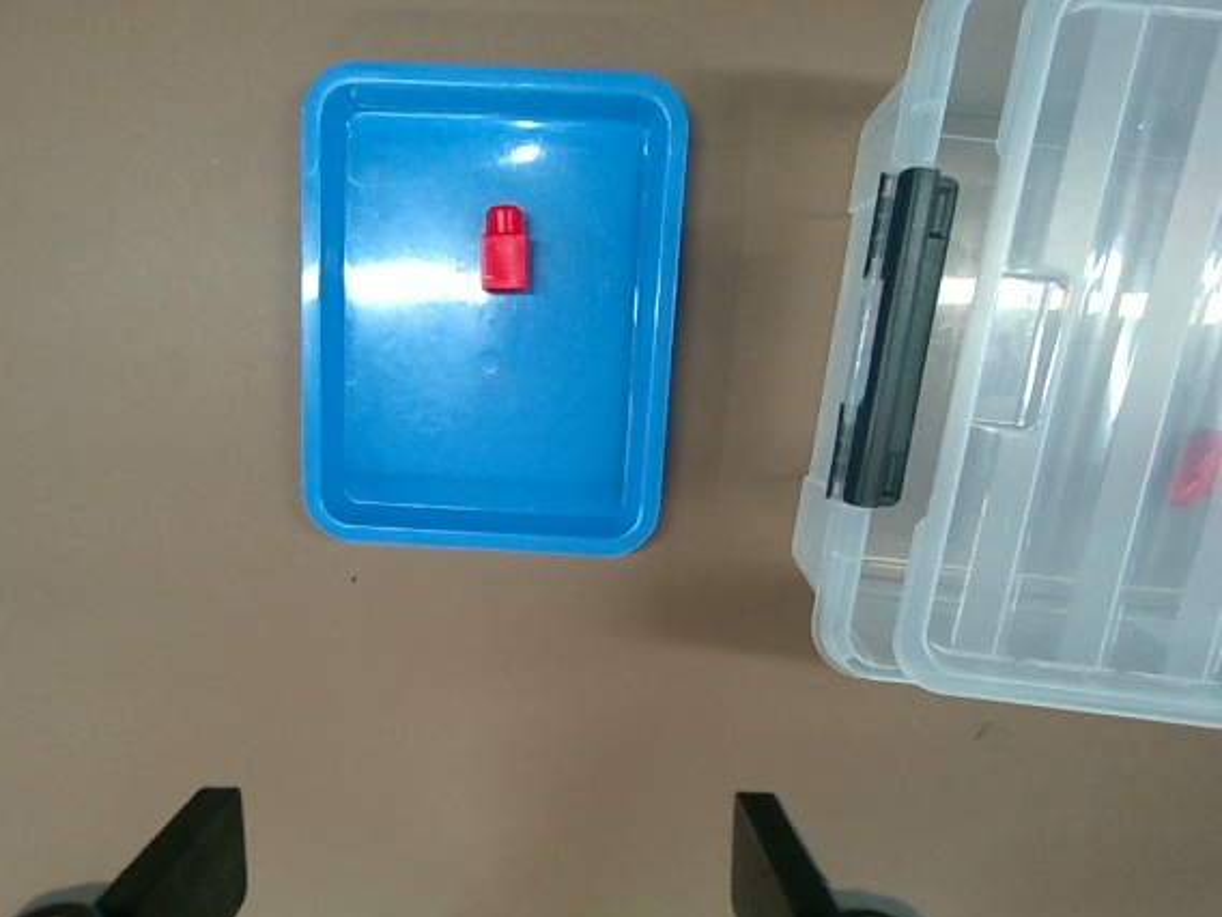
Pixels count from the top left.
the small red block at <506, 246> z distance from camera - 57.4 centimetres
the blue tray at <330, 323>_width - 26.5 centimetres
